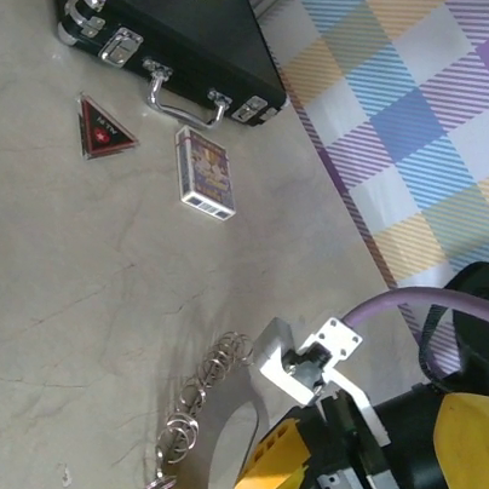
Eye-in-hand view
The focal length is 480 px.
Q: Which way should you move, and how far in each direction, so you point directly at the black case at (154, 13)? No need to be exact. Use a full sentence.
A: For the TCP to aim directly at the black case at (154, 13), the required in-plane correction is 3 cm left and 7 cm up.
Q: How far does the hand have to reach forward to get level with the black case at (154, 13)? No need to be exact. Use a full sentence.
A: Along the gripper's pointing direction, the black case at (154, 13) lies ahead of the fingertips by 42 cm.
